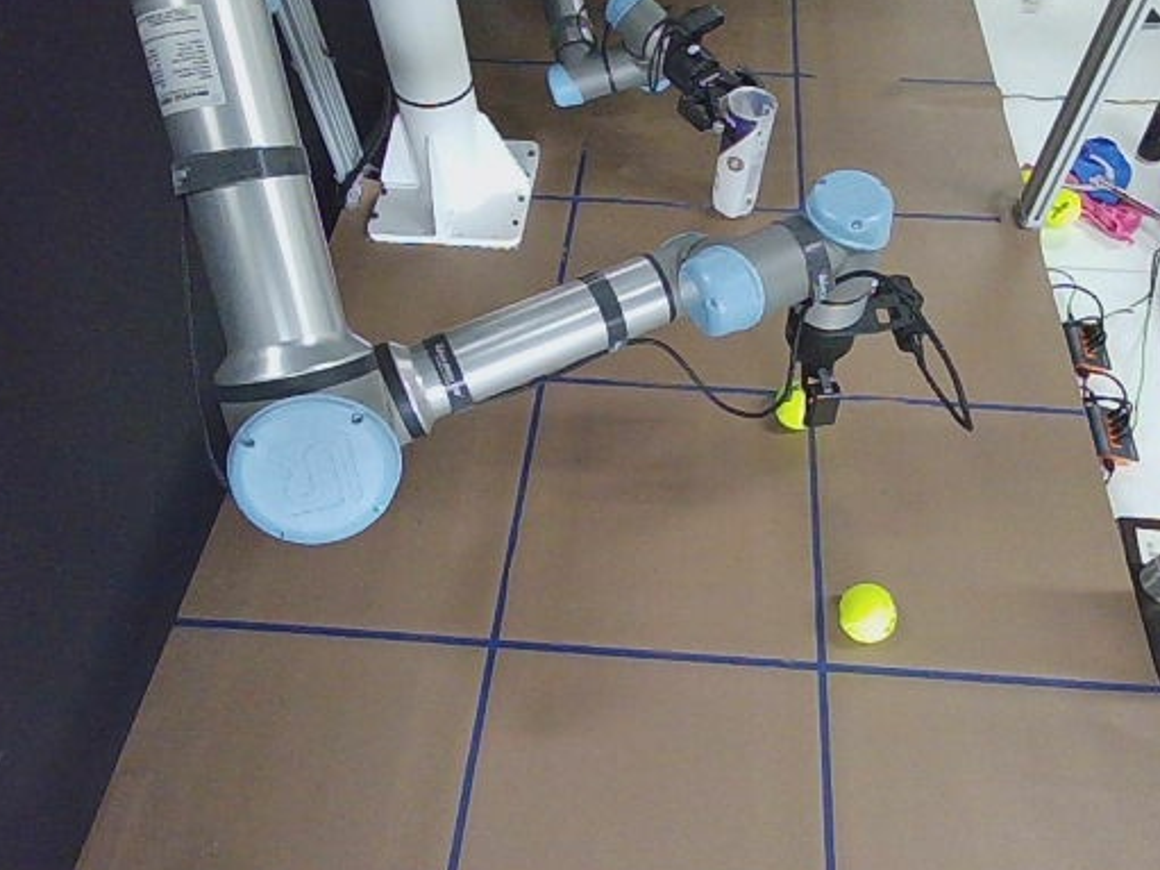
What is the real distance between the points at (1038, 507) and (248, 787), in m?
1.028
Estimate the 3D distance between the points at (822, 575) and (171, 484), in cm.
89.4
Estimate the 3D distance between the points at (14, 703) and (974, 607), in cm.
110.6
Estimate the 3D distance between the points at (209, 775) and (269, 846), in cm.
11.0
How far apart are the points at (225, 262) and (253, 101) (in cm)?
11.1
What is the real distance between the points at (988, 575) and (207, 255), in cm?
94.4
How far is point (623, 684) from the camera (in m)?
0.993
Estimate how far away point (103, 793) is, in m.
0.930
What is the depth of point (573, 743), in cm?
95.5
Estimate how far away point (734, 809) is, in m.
0.915
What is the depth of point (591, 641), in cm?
102.3
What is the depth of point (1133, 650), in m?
1.017
